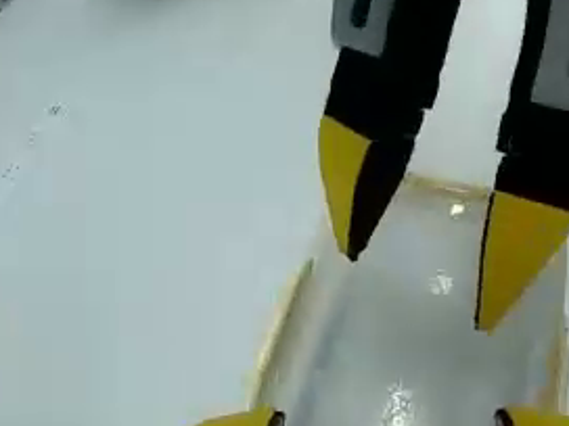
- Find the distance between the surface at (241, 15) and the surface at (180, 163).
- 21.6 centimeters
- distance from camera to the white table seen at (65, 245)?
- 32.0 centimeters
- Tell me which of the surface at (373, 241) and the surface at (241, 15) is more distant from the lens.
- The surface at (241, 15)
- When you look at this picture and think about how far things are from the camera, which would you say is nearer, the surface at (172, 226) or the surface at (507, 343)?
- The surface at (507, 343)
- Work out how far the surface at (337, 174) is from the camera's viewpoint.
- 13.9 centimeters
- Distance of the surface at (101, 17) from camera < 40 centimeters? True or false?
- False
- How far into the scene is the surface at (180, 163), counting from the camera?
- 33.9 centimeters
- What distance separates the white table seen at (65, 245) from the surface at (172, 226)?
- 9.9 centimeters
